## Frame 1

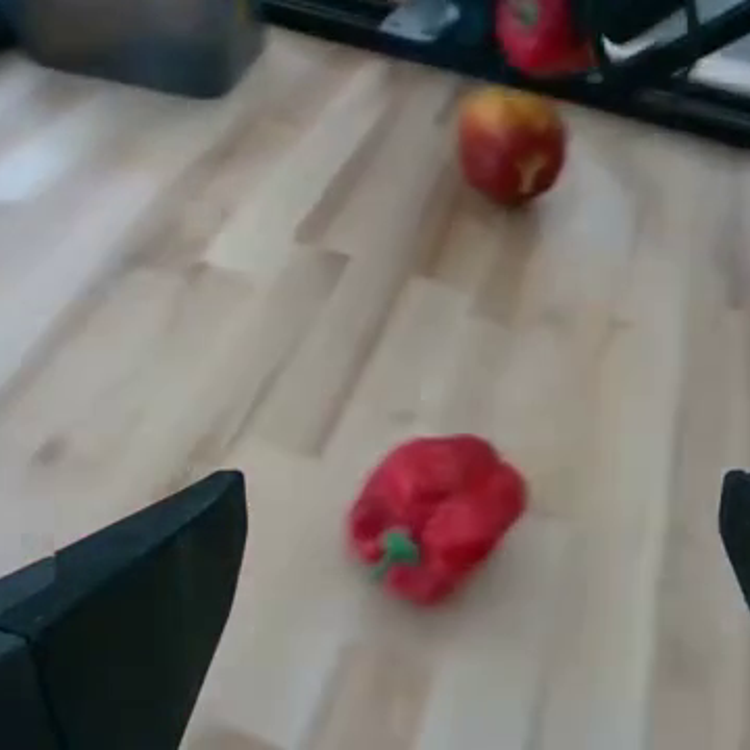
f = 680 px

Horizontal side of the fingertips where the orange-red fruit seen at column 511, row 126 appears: right
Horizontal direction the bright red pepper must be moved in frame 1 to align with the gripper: left.
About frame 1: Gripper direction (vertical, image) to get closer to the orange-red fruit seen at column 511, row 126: up.
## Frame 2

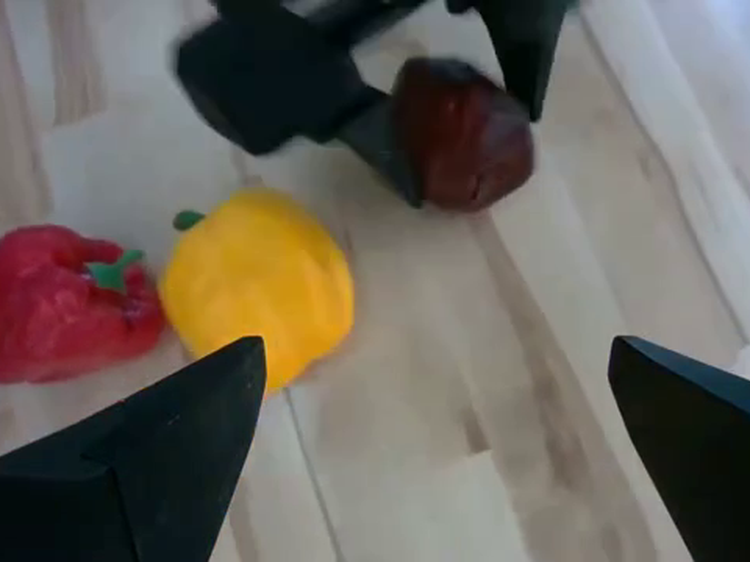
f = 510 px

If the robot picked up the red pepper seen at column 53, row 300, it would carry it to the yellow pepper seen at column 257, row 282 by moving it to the right in the frame.
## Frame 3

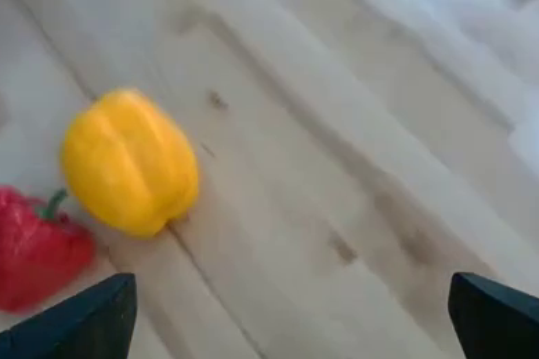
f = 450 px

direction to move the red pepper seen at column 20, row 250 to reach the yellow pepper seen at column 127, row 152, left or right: right
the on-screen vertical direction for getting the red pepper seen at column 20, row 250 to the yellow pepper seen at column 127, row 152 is up
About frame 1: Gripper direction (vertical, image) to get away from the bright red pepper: down.
